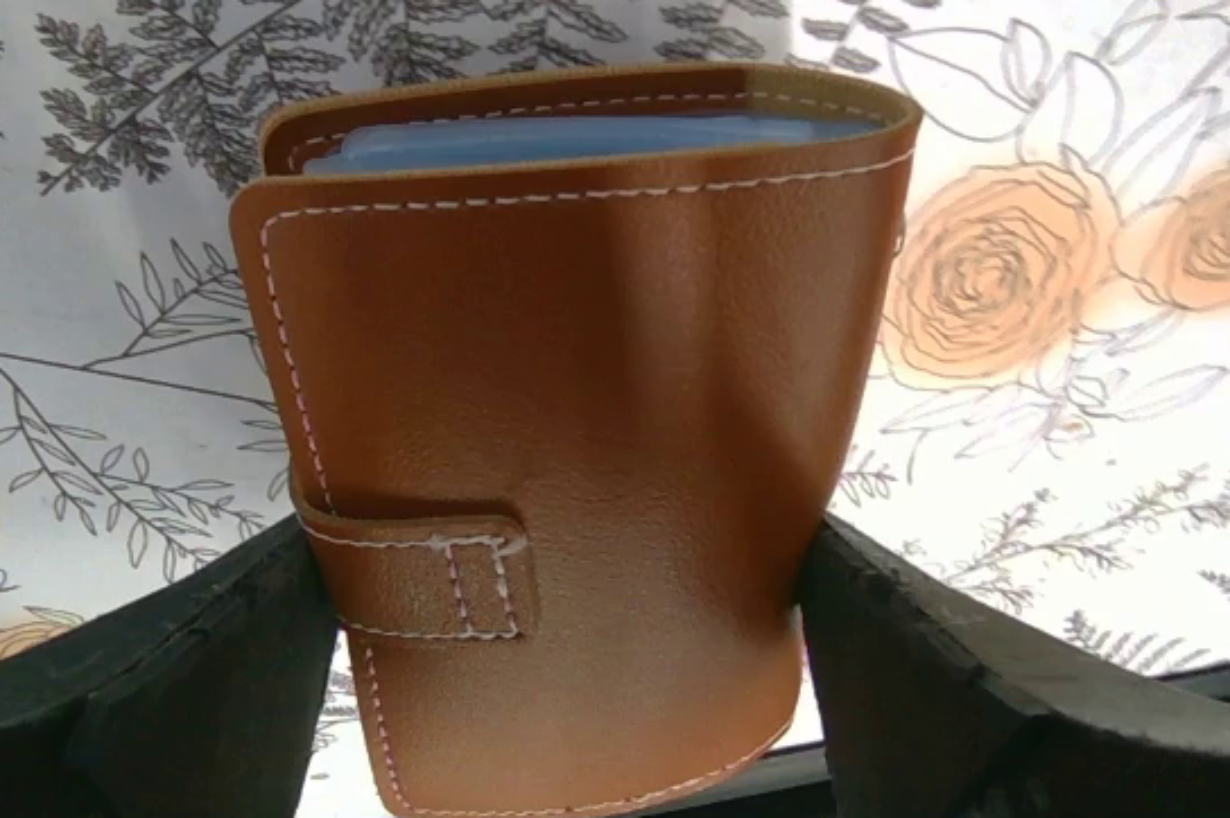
Prompt: The card holder at pixel (564, 317) width? Use meters.
Response: 0.069 m

Prompt: Estimate the camera's range to the card holder at pixel (564, 317). Use meters.
Response: 0.102 m

